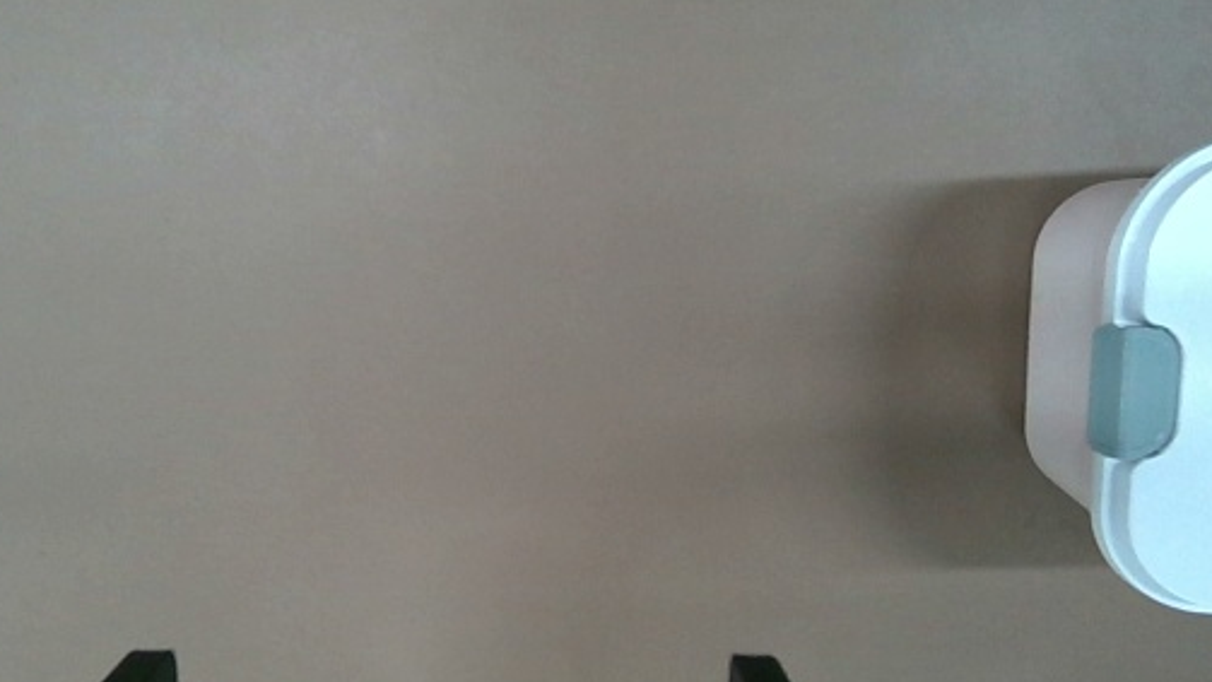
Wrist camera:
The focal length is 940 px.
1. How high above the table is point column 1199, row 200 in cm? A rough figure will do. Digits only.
15
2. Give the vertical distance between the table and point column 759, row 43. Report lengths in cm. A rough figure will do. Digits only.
0
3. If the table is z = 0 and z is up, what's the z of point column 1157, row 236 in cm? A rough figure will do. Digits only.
15
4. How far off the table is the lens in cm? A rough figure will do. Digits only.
60
